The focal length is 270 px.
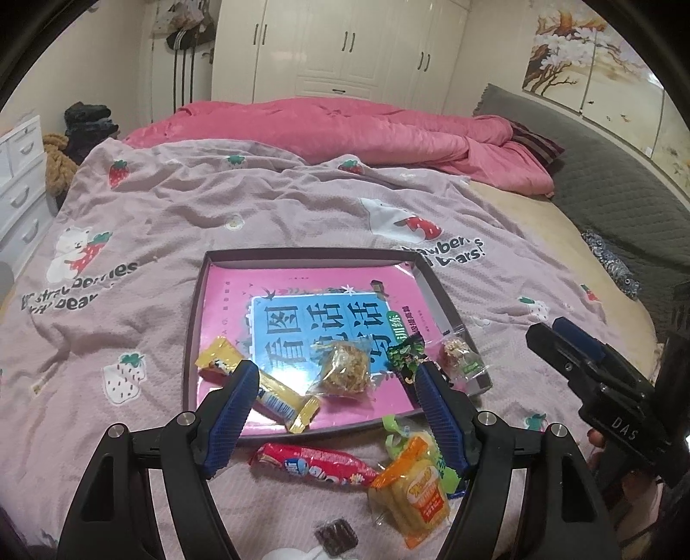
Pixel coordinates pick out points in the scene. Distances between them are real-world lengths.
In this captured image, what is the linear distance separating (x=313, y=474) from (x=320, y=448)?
28 mm

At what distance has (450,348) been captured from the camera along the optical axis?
26.6cm

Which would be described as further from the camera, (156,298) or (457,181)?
(457,181)

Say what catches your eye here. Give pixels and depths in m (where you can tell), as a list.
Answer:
- pink duvet (345,129): 0.658 m
- small dark sweet (337,532)
- orange packet (414,491): 0.145 m
- yellow bar (276,399): 0.204 m
- shallow box (311,255): 0.349 m
- grey headboard (604,172)

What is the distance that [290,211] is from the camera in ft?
1.379

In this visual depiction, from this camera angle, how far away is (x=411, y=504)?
0.469 feet

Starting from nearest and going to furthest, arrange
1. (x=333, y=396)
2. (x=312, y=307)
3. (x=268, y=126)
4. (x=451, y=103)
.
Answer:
(x=333, y=396)
(x=312, y=307)
(x=268, y=126)
(x=451, y=103)

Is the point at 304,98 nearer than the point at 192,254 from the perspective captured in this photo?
No

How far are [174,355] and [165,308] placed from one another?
59 mm

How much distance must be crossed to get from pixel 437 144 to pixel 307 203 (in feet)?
2.134

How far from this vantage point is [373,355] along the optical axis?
281 mm

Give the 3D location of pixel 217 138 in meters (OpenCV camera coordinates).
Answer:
(-0.305, -0.393, 0.529)

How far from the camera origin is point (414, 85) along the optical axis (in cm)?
202.2

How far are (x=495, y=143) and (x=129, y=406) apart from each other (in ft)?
5.730

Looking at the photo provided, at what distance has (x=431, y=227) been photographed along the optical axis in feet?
1.432

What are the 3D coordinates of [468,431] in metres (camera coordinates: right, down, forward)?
(0.041, 0.043, 0.069)

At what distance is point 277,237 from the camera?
1.258ft

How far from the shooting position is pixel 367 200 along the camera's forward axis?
17.57 inches
